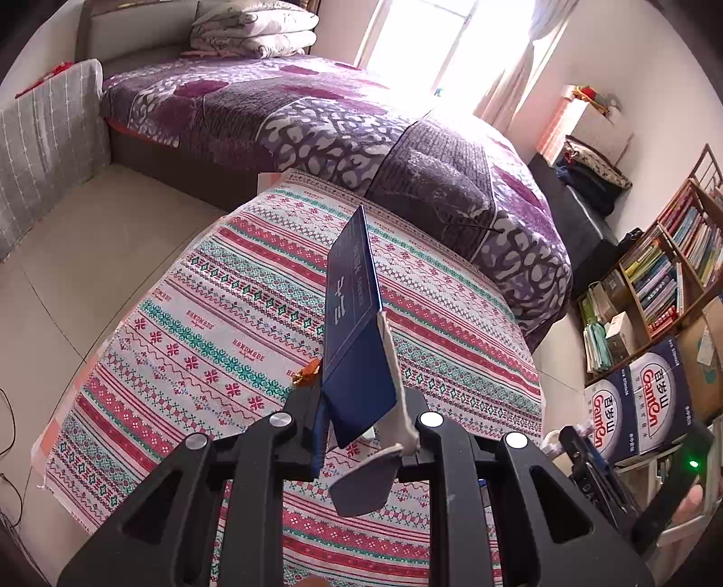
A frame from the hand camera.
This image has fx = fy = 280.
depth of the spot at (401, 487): 250 millimetres
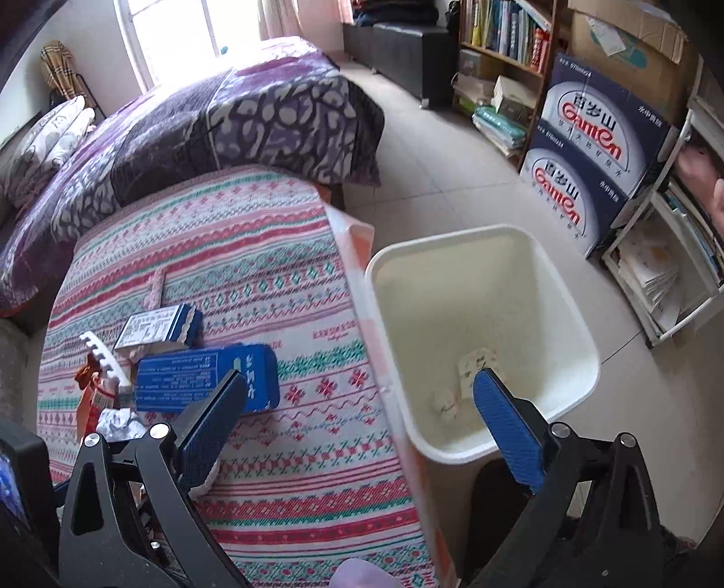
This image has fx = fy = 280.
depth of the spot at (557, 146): 537 millimetres
